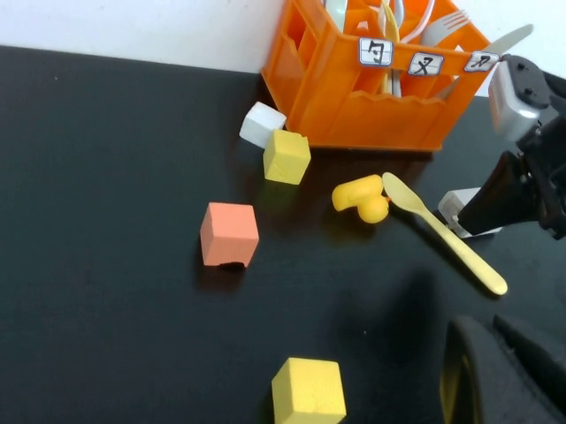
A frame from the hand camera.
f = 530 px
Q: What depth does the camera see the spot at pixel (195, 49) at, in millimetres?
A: It's about 600 mm away.
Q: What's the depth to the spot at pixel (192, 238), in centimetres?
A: Depth: 44.2 cm.
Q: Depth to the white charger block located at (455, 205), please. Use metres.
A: Estimated at 0.553 m.
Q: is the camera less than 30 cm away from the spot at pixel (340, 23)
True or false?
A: false
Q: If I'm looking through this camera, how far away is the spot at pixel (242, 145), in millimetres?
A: Maybe 547 mm.
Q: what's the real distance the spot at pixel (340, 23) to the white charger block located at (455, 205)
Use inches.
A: Straight line: 8.5 in.
